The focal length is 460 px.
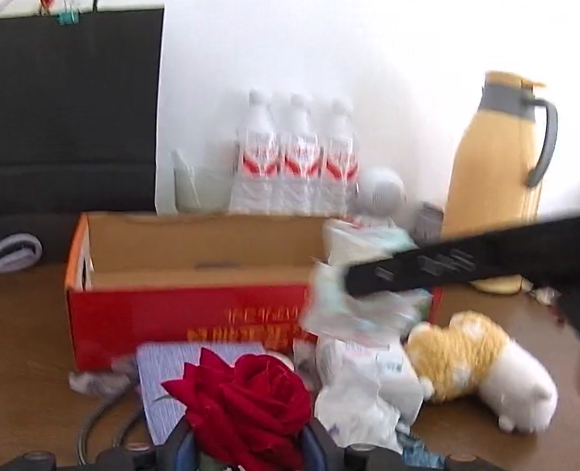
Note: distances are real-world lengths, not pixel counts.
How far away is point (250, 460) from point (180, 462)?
0.071 feet

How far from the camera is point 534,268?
0.140 metres

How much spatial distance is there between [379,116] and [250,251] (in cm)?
33.8

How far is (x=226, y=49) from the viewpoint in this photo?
2.122 feet

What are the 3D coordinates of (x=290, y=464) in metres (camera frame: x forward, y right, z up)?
(0.117, 0.001, -0.063)

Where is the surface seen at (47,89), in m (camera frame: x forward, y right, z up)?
(0.492, -0.287, 0.190)

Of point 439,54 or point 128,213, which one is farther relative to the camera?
point 439,54

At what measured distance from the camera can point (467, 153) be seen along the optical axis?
624 millimetres

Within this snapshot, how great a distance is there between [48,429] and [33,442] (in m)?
0.016

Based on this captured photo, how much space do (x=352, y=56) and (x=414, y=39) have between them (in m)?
0.123

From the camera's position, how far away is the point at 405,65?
0.733 metres

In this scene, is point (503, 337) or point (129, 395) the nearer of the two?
point (129, 395)

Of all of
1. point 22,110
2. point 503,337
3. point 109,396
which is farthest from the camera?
point 22,110

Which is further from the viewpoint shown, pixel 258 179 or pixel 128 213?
pixel 258 179

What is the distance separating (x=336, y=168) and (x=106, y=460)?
63.1 cm

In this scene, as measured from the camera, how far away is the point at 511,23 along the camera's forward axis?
2.505ft

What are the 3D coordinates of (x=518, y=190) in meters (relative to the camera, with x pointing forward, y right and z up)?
(0.583, 0.314, 0.072)

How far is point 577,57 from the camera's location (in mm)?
829

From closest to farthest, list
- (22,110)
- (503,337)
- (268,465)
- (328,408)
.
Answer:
(268,465) → (328,408) → (503,337) → (22,110)

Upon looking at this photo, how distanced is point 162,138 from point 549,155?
0.539m

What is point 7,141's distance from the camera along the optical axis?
49.0cm

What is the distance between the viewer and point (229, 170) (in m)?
0.683

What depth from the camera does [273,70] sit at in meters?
0.676
